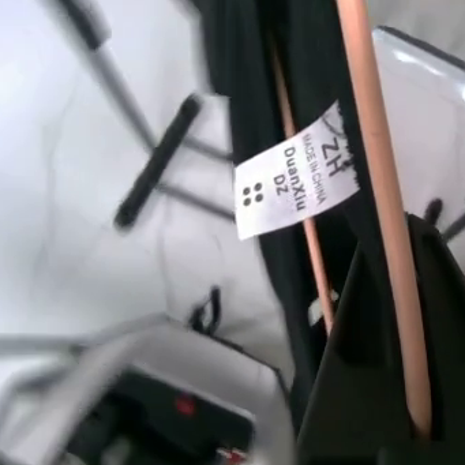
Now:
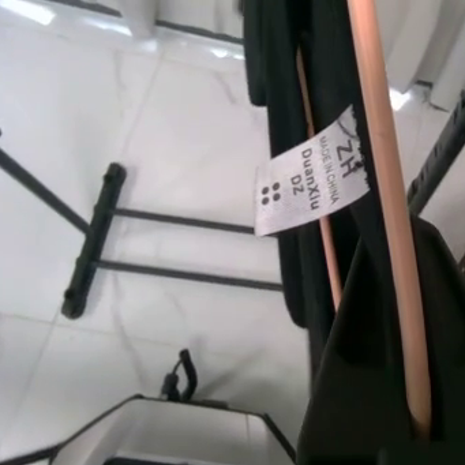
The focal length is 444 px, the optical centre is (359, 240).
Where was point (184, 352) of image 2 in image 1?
[216, 290]
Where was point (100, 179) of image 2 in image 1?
[176, 107]
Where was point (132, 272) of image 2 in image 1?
[185, 200]
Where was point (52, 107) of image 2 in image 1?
[150, 26]
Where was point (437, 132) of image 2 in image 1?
out of view
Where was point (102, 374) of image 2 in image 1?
[136, 288]
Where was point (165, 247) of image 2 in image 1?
[221, 186]
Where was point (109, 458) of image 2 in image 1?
[125, 370]
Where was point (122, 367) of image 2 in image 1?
[154, 287]
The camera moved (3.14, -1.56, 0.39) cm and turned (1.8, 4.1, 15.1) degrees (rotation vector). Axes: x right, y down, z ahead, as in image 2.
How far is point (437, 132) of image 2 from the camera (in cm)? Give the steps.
In image 1: out of view, so can't triangulate
Depth ≈ 134.4 cm
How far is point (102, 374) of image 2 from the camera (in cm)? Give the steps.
In image 1: (136, 288)
Lens distortion: small
Corrected for the turn = (136, 288) rotated by (-1.8, -4.1, -15.1) degrees = (117, 368)
Parallax in x = 117 − 102 = 15 px
Pixels from centre = 117 − 359 = -242 px
Depth = (focal length × move right − pixels from centre × move ahead) / parallax = (444 × 3.14 − (-242) × 0.39) / 15 = (1394.16 − (-94.38)) / 15 = 1488.54 / 15 = 99.2 cm
